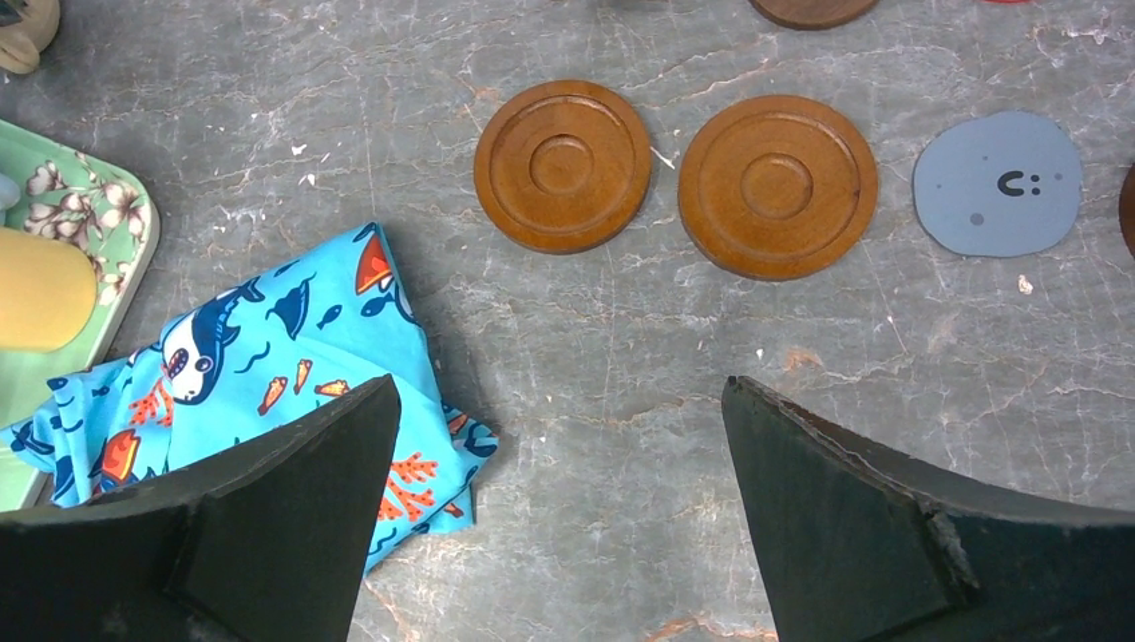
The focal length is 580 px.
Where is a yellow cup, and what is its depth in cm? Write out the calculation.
Pixel: (48, 286)
Edge pixels: (48, 240), (48, 351)
Span in the image = 351 - 240 = 111 px
Real span: about 7.5 cm
Distance = focal length * real span / span in the image = 580 * 7.5 / 111 = 39.2 cm
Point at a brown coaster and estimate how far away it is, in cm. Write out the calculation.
Pixel: (778, 179)
Edge pixels: (679, 187), (877, 187)
Span in the image = 877 - 679 = 198 px
Real span: about 10.8 cm
Distance = focal length * real span / span in the image = 580 * 10.8 / 198 = 31.6 cm
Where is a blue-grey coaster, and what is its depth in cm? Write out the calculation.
Pixel: (999, 173)
Edge pixels: (998, 114), (998, 257)
Span in the image = 257 - 114 = 143 px
Real span: about 8.3 cm
Distance = focal length * real span / span in the image = 580 * 8.3 / 143 = 33.7 cm
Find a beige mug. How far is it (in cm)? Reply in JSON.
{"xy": [34, 34], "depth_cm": 41.9}
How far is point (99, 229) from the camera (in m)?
0.41
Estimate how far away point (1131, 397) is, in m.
0.29
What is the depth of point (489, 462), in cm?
34.2
